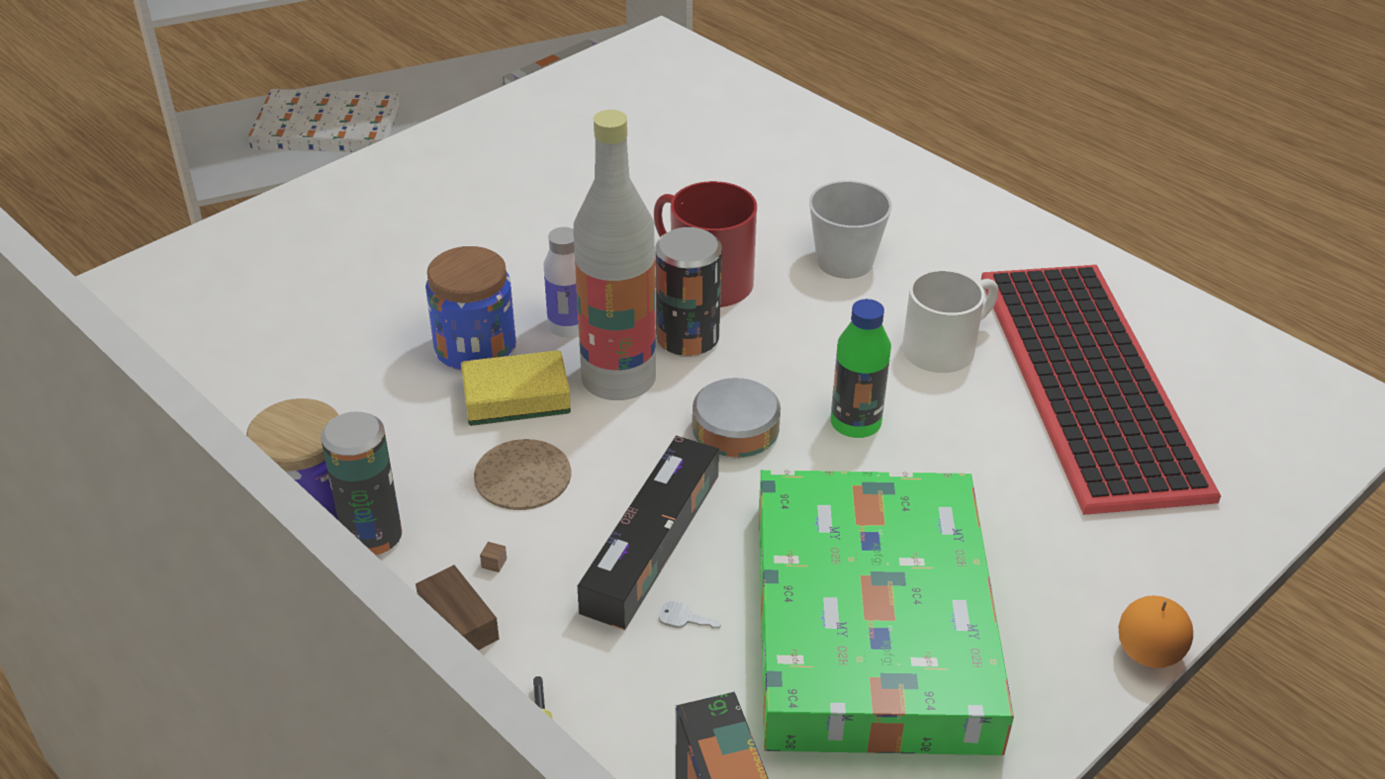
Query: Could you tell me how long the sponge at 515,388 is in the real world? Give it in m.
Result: 0.10
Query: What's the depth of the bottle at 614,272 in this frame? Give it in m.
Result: 1.39
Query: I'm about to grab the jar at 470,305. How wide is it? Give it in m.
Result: 0.08
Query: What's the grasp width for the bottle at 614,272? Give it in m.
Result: 0.07
